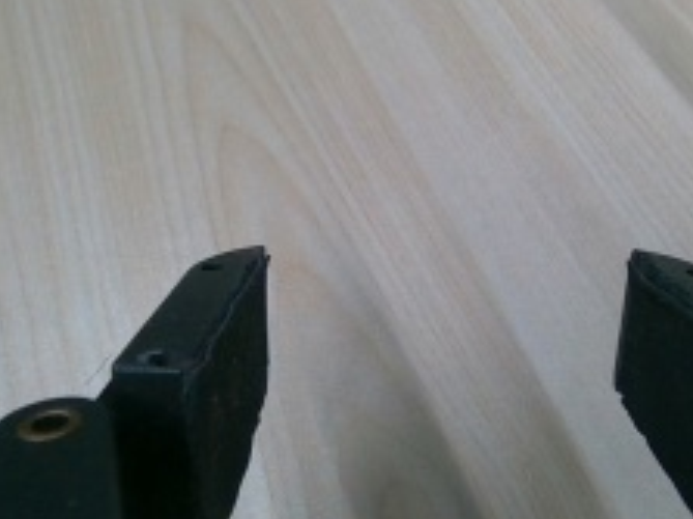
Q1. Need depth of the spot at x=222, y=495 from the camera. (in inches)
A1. 3.1

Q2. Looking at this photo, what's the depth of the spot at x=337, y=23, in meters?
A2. 0.183

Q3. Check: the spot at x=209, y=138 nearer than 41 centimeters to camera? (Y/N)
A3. Y

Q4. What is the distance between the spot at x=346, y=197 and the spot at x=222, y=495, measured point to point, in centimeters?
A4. 9.2

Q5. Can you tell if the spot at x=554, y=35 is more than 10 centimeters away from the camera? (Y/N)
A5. Y

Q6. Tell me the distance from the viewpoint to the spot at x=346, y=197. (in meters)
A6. 0.159

